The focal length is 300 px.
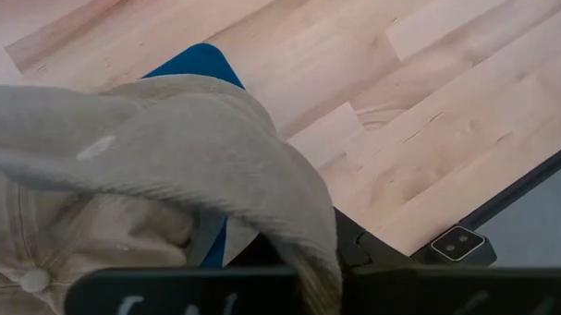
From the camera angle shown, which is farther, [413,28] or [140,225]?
[413,28]

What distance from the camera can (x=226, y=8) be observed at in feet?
1.07

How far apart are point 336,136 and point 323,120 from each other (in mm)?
24

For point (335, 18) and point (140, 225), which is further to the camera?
point (335, 18)

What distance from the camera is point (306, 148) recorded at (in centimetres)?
34.2

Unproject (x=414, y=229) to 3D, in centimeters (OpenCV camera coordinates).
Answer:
(16.2, 8.7, 36.2)

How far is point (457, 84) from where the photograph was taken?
36.5 cm

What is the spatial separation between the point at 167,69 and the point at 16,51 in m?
0.18

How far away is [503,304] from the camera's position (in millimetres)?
35

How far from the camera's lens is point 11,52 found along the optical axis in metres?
0.30

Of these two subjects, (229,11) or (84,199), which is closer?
(84,199)

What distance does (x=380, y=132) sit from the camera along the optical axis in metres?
0.35

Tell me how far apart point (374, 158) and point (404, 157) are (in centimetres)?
3.7

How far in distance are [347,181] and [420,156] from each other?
9.5 cm

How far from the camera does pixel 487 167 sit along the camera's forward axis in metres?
0.37

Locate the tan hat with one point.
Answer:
(155, 164)

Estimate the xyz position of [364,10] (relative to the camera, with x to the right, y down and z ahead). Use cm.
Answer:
(9.7, -17.1, 34.7)

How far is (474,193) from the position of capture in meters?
0.37
